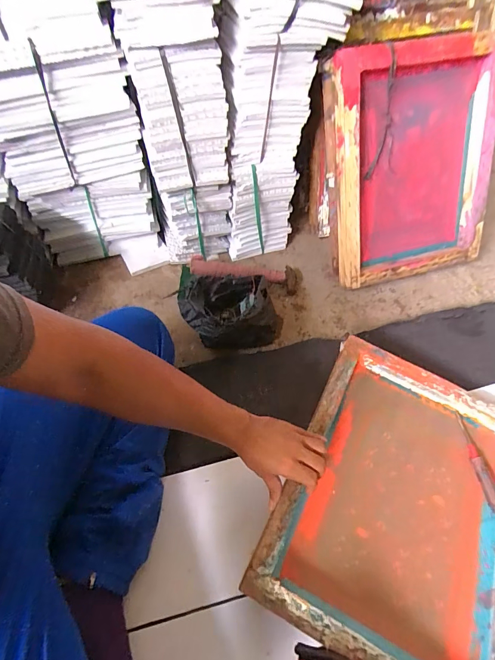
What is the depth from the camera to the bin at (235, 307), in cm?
78.2
